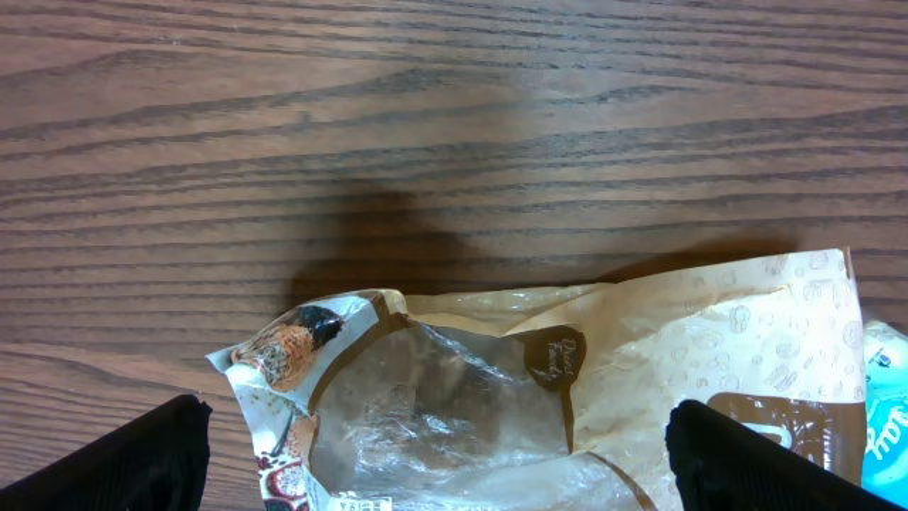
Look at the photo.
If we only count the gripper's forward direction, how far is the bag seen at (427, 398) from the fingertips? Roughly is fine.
4 centimetres
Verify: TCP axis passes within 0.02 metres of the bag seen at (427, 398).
no
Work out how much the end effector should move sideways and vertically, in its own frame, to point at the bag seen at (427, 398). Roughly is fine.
1 centimetre left, 3 centimetres down
